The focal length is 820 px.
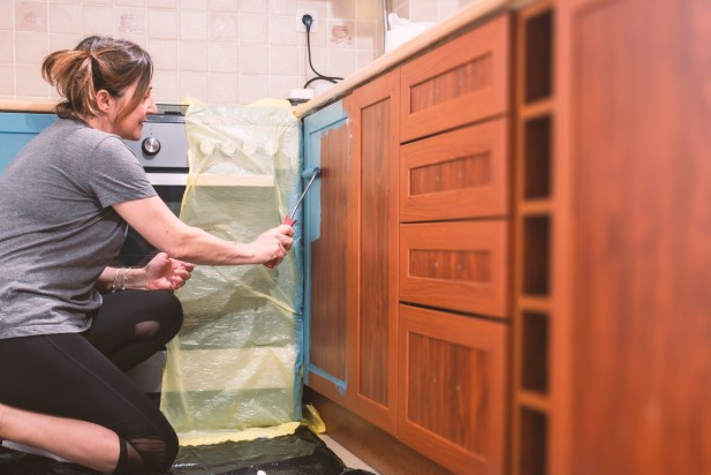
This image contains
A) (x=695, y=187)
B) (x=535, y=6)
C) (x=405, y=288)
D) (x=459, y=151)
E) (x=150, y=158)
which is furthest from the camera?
(x=150, y=158)

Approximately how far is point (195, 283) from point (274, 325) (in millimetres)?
205

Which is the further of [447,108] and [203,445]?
[203,445]

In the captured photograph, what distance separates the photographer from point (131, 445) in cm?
149

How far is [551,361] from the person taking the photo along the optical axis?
0.49 m

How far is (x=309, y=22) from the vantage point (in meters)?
2.45

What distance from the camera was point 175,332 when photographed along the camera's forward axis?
1.81 m

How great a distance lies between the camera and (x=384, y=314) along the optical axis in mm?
1402

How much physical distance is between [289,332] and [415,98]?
0.80 metres

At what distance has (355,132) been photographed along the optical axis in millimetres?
1538

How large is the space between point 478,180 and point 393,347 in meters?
0.47

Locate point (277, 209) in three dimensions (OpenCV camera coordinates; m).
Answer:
(-0.18, -0.06, 1.86)

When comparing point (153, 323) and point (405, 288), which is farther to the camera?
point (153, 323)

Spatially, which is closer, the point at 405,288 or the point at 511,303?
the point at 511,303

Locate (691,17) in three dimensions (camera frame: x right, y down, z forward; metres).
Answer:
(0.18, -0.11, 0.43)

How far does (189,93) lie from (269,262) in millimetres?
918

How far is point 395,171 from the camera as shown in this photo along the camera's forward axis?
134cm

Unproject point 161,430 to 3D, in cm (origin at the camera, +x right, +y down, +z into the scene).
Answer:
(-36, 36, 152)

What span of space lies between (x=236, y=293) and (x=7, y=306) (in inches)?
20.7

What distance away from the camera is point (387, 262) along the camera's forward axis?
1.37 m

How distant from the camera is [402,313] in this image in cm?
131

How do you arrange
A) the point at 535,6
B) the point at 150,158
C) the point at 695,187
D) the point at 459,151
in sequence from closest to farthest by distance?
1. the point at 695,187
2. the point at 535,6
3. the point at 459,151
4. the point at 150,158

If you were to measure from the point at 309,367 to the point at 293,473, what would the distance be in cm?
39
